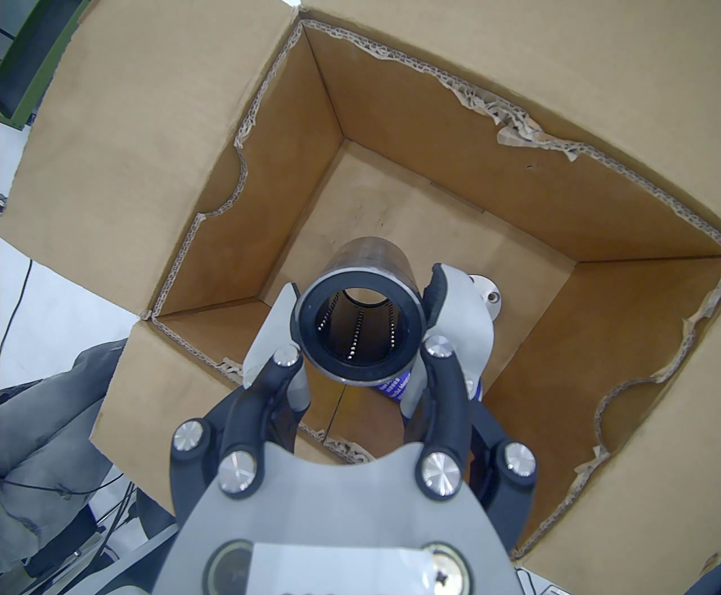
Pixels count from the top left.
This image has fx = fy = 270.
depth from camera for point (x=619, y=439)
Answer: 142 millimeters
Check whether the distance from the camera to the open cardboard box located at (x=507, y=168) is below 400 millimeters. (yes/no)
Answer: Yes
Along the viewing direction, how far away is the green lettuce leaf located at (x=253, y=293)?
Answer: No green lettuce leaf in view
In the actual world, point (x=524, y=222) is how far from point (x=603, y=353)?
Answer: 134 millimeters
